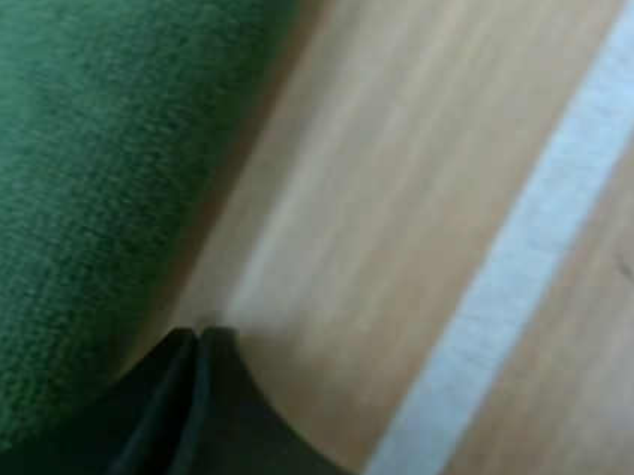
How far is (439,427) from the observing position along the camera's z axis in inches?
4.54

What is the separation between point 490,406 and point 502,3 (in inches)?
3.13

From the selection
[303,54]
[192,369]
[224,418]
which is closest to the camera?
[224,418]

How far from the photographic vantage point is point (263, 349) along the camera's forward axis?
124mm

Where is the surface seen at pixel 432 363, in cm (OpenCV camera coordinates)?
(2.2, 2.4, 11.6)

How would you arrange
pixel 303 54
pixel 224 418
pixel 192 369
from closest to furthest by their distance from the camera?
pixel 224 418 < pixel 192 369 < pixel 303 54

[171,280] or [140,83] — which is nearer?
[140,83]

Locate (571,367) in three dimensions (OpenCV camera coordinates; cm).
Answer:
(4.6, 2.4, 11.1)

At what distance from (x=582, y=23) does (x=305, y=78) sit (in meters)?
0.056

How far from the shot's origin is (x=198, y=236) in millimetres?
129

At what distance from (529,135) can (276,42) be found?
53 mm

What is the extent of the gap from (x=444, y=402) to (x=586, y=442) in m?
0.025

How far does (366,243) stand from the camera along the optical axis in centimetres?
12.0

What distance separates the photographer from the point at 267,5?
10.9cm

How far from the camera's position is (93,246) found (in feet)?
0.335

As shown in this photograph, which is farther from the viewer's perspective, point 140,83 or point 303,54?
point 303,54

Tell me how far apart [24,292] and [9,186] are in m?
0.020

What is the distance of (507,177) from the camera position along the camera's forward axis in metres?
0.116

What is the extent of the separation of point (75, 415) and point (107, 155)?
0.152 feet

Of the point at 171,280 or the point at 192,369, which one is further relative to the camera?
the point at 171,280

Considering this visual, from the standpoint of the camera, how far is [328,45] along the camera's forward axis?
4.93 inches

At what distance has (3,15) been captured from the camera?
0.108 metres

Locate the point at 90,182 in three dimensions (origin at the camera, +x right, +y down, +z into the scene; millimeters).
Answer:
(-40, -10, 101)
